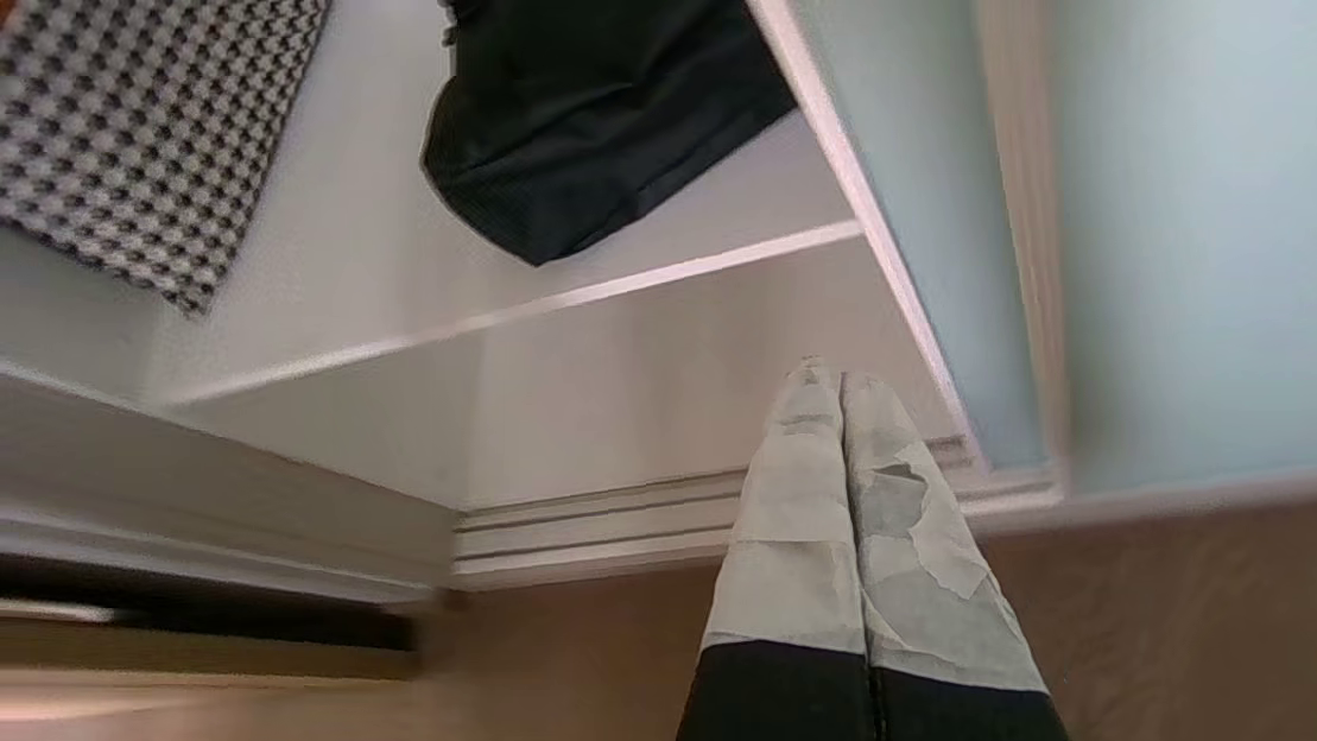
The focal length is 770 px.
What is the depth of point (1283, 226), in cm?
34.0
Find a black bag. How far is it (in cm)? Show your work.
Location: (594, 112)
Endpoints: (428, 133), (759, 133)
Size in pixels = 759 - 428 = 331 px
Physical size ≈ 21.4 cm
Depth = focal length · physical size / size in pixels = 770 · 21.4 / 331 = 49.8 cm
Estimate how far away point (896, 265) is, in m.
0.397
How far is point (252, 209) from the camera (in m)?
0.723
